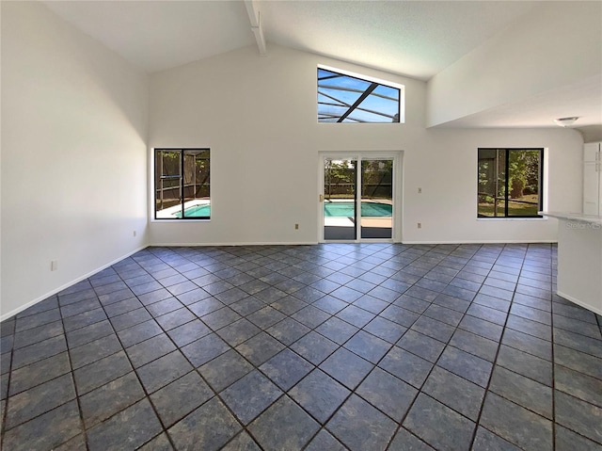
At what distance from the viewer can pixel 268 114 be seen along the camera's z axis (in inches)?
214

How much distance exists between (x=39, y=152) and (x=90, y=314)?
6.14 ft

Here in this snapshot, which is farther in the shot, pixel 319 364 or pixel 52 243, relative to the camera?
pixel 52 243

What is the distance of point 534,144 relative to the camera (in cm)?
555

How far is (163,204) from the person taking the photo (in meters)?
5.70

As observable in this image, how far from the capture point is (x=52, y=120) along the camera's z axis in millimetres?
3127

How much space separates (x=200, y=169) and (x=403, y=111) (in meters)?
4.32

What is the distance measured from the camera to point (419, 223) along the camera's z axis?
18.7 feet

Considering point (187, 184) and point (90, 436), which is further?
point (187, 184)

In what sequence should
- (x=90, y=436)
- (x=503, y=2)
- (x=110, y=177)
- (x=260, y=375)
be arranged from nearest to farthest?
(x=90, y=436)
(x=260, y=375)
(x=503, y=2)
(x=110, y=177)

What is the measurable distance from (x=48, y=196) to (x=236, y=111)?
3417mm

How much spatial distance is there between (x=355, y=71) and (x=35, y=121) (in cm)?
510

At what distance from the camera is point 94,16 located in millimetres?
3418

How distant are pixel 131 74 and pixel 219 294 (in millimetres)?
4305

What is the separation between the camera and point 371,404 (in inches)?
62.3

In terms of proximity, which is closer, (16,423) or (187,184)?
(16,423)

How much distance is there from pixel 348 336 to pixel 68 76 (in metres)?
4.43

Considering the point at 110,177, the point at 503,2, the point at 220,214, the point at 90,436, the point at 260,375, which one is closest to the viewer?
the point at 90,436

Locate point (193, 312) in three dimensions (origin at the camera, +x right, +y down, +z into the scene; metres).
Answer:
(-1.08, 0.87, 2.74)

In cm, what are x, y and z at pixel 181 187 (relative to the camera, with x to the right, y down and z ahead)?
(-248, -78, 562)

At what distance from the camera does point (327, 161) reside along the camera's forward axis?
5.77m

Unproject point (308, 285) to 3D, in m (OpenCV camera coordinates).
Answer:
(0.09, 0.76, 3.44)

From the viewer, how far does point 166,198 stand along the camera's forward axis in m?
5.70
